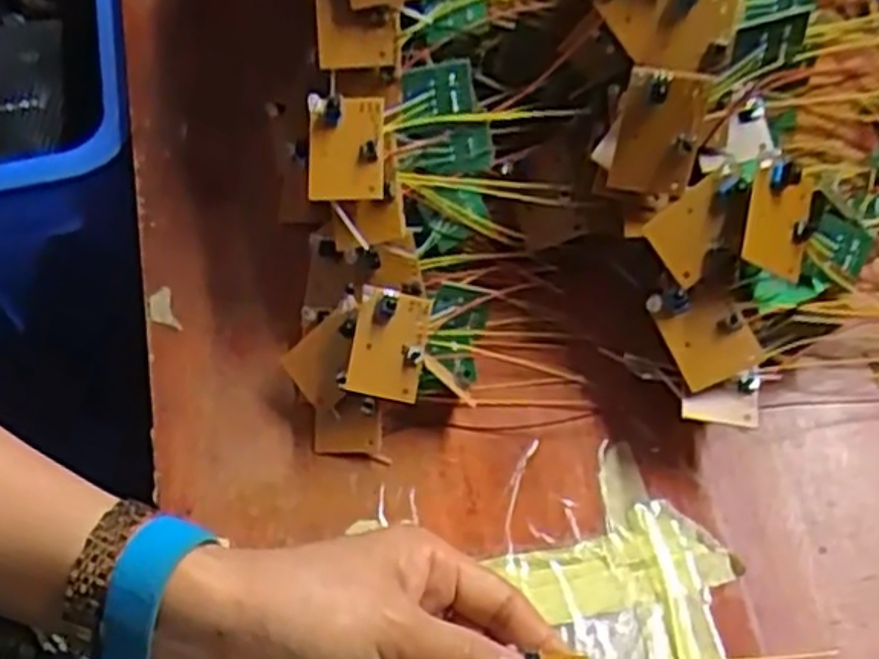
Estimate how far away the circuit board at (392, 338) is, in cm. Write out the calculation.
Endpoints: (398, 291), (378, 398)
Actual size ≈ 4.6 cm
Size in pixels = √((398 - 378)² + (398 - 291)²) = 109 px
Focal length ≈ 920 px
Depth = focal length × actual size / size in pixels = 920 × 4.6 / 109 = 38.8 cm
